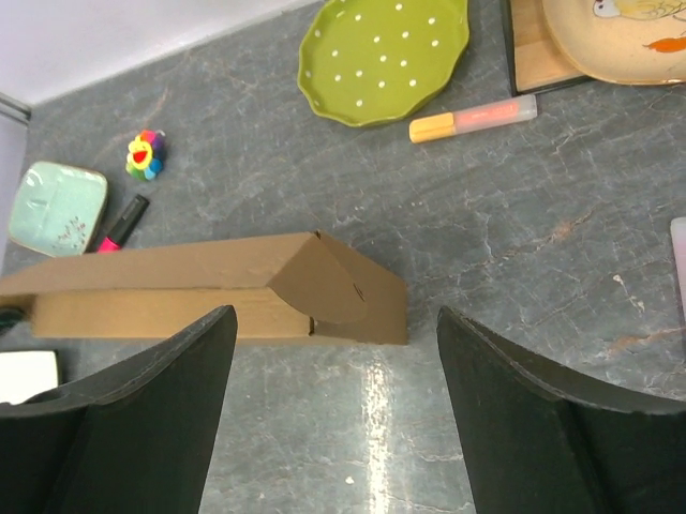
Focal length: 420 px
> What distance is the paper box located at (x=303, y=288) from the robot's fingertips? Measure in centimetres. Leave out the unit.
7.5
> How far would the fingers have to move in a straight line to touch the marker located at (x=518, y=109)? Measure in centimetres. Leave out the unit.
32.2
